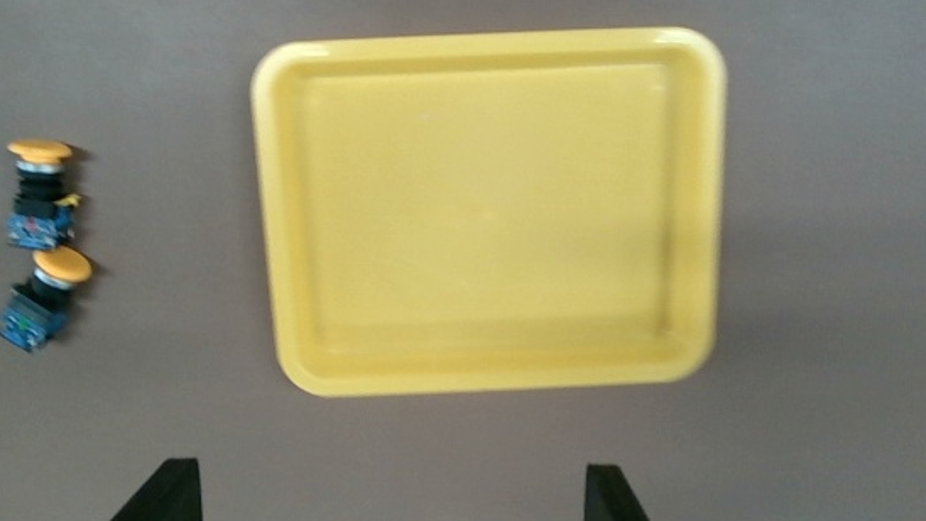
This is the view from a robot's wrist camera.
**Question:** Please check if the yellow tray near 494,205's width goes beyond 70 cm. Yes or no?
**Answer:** No

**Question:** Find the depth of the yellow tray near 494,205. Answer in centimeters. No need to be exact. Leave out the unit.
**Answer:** 51

